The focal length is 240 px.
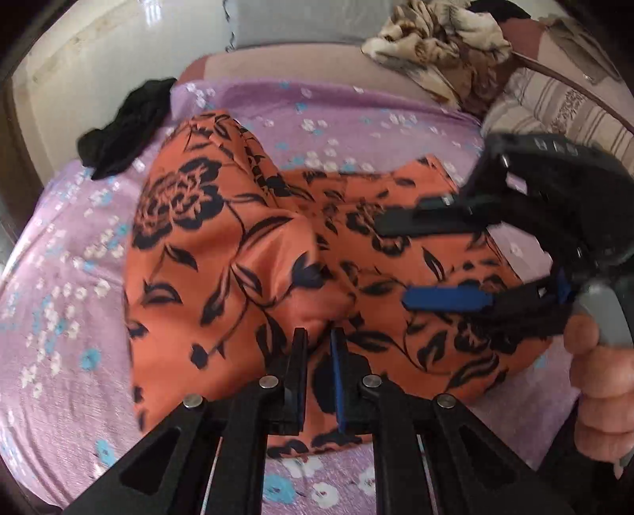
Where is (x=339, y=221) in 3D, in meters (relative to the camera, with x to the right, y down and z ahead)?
(0.025, -0.053, 0.247)

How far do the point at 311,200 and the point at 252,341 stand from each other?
0.209 metres

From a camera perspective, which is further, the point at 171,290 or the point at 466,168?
the point at 466,168

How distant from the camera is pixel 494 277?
14.3 cm

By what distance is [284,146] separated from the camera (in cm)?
37.3

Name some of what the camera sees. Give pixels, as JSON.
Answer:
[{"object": "orange floral garment", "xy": [222, 253]}, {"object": "purple flowered bed sheet", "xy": [59, 317]}]

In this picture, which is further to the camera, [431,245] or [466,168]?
[466,168]

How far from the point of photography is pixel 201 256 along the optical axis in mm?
103

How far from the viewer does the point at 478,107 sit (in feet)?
1.539

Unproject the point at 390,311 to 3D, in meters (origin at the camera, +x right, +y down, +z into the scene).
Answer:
(0.052, 0.028, 0.164)

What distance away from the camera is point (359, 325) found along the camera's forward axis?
15.7cm

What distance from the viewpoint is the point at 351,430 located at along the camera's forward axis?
64 mm

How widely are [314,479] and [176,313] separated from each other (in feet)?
0.426

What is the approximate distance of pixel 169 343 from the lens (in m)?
0.086

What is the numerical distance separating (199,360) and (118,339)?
0.156 m

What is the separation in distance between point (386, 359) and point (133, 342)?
0.142 meters

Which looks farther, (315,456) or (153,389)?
(315,456)

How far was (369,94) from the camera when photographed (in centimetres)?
44.2
